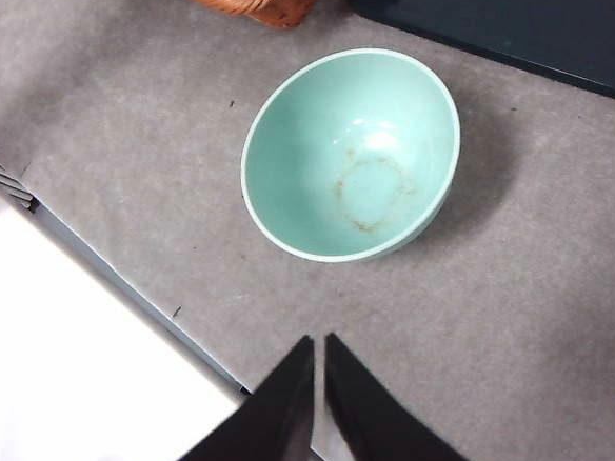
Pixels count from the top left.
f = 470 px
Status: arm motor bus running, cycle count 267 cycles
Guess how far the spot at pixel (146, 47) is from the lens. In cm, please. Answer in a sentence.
Seen from the camera, the spot at pixel (146, 47) lies at a depth of 41.2 centimeters.
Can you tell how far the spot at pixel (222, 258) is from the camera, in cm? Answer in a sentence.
The camera sees the spot at pixel (222, 258) at a depth of 32.4 centimeters.
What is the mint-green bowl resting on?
A grey-brown surface
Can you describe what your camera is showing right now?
I see a mint-green bowl with brownish marks inside on a grey-brown surface, with part of an orange-brown object and a dark flat object at the top edge, a white area at the lower left, and dark gripper fingers at the bottom.
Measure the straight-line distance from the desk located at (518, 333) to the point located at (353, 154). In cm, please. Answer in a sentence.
The real-world distance between the desk located at (518, 333) and the point located at (353, 154) is approximately 14.2 centimeters.
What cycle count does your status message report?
267 cycles
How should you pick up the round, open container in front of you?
Pinch its rim gently with one finger inside and one outside, then lift it straight up.
